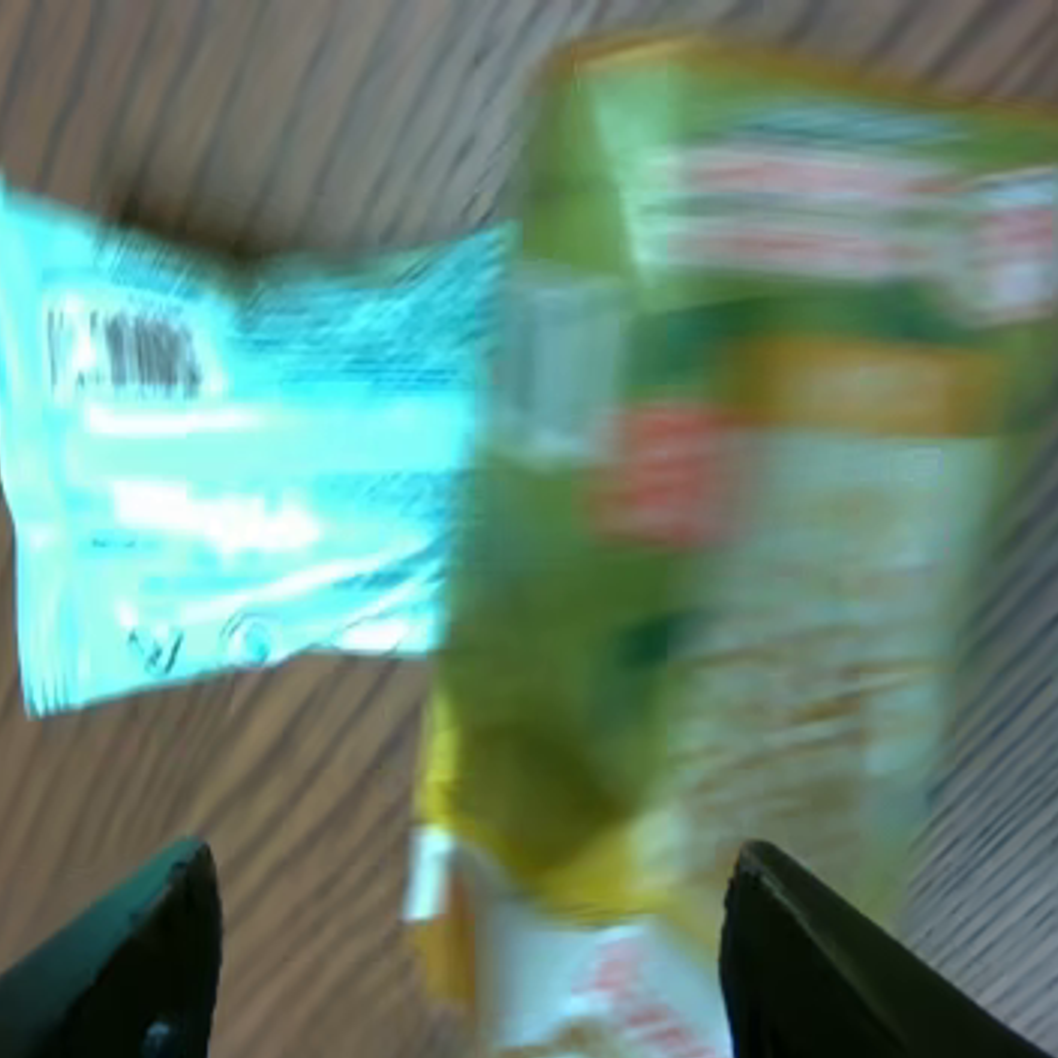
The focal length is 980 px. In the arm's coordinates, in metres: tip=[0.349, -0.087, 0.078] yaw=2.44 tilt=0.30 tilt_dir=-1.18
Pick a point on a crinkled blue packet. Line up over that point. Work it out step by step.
Crinkled blue packet: at (238, 407)
Spot straight below the gripper: (596, 599)
Offset right in the image ≈ -0.055 m
Offset up in the image ≈ 0.035 m
Image right, in the arm's axes = (cos(yaw), sin(yaw)) = (cos(2.44), sin(2.44)) = (-0.764, 0.645)
Image up, in the arm's axes = (-sin(yaw), cos(yaw)) = (-0.645, -0.764)
Move = offset right * image right + offset up * image up = -0.055 * (-0.764, 0.645) + 0.035 * (-0.645, -0.764) = (0.019, -0.062) m
Goal = tip + move = (0.349, -0.087) + (0.019, -0.062) = (0.368, -0.149) m
Distance to move = sqrt(0.019^2 + (-0.062)^2) = 0.065 m
Already lined up (within 0.02 m)? 0.065 >= 0.02, so no
